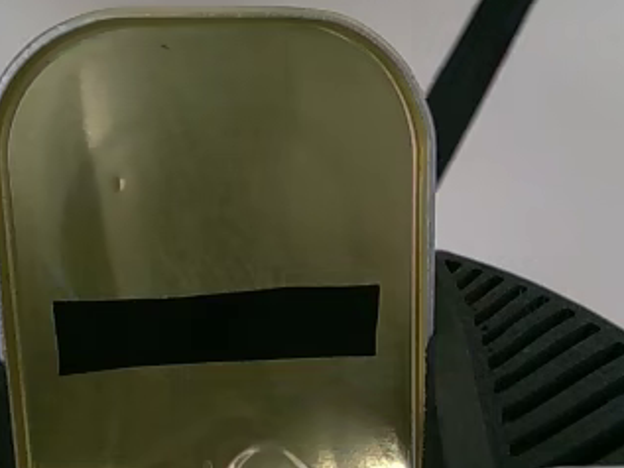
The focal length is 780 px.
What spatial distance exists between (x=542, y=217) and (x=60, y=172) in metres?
0.223

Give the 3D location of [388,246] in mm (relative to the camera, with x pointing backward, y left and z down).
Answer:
(-101, -10, 2)

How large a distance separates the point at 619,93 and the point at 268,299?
23.2 cm

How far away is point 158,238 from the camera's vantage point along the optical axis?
9.7cm

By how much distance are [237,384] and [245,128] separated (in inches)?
1.29

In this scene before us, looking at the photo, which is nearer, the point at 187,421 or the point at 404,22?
the point at 187,421

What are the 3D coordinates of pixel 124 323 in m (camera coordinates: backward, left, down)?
(-0.097, 0.024, 0.011)

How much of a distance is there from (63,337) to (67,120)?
27 mm

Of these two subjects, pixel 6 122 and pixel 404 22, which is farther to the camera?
pixel 404 22

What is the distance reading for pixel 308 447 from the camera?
0.334 feet

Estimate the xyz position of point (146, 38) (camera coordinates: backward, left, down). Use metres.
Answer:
(-0.094, 0.020, -0.024)

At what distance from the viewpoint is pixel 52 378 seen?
0.096m

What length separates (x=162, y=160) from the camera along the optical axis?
0.096 m

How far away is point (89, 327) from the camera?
9.7 centimetres

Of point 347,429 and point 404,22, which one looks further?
point 404,22

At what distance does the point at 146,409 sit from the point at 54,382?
0.040 feet

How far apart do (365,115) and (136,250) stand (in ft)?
0.110

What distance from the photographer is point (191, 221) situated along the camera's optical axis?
0.097 meters

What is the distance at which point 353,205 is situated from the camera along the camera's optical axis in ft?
0.328

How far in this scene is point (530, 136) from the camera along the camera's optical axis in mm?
283

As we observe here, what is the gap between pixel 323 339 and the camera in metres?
0.101
